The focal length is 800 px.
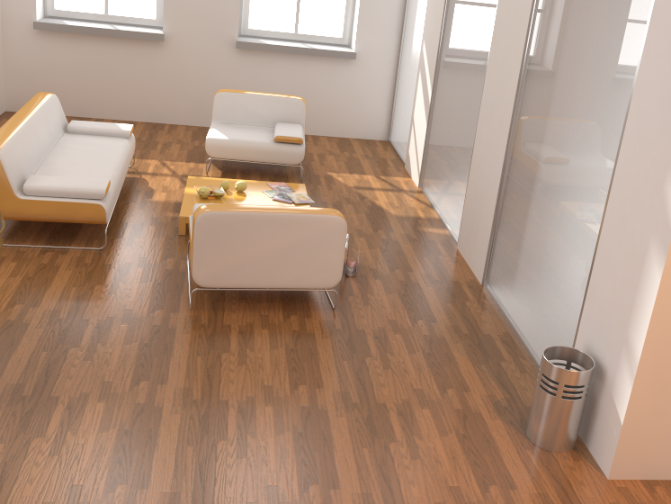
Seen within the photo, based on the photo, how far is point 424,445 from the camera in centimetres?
381

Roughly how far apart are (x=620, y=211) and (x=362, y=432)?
63.5 inches

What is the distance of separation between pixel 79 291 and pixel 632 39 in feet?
11.4

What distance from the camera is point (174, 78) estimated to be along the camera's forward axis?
29.1 feet

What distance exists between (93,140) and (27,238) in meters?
1.42

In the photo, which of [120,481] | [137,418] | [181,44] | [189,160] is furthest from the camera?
[181,44]

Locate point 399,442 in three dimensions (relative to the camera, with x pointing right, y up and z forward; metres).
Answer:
(0.31, -0.91, 3.82)

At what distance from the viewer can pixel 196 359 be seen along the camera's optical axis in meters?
4.34

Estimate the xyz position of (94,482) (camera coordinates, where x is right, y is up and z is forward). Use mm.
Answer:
(-991, -950, 3355)

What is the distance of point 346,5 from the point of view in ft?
29.7

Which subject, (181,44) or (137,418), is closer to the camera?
(137,418)

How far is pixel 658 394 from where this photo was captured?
3548 millimetres

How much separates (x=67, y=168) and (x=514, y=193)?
3277 millimetres

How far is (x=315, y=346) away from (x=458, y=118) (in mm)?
2780

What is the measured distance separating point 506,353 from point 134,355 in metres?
2.14

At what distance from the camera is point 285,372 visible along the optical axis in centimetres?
431

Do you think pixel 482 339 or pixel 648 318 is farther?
pixel 482 339

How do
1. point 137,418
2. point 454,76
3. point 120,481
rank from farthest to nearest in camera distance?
point 454,76 > point 137,418 > point 120,481

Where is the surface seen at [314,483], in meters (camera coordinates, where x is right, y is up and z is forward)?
(-0.09, -1.00, 3.48)

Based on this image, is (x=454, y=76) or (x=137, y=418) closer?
(x=137, y=418)

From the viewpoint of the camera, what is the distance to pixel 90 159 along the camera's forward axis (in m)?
6.26

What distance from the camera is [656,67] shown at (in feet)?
11.2

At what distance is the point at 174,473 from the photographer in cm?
345
